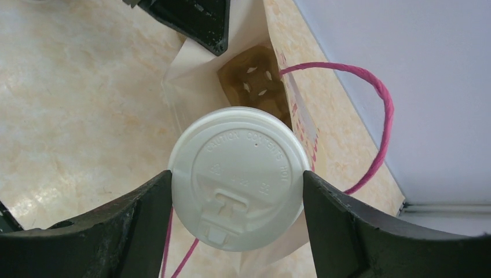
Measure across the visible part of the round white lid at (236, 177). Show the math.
Real span ≈ 8.4 cm
Edges: (225, 249), (248, 107)
Span in pixels = √((248 − 225)² + (249 − 107)²) = 144 px
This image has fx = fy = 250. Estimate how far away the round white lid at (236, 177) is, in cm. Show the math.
Distance = focal length × real span ÷ span in pixels = 250 × 8.4 ÷ 144 = 14.6 cm
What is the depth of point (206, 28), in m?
0.193
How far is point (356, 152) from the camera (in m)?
0.664
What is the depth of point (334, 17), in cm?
64.1
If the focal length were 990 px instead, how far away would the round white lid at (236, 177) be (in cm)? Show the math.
Distance = focal length × real span ÷ span in pixels = 990 × 8.4 ÷ 144 = 57.8 cm
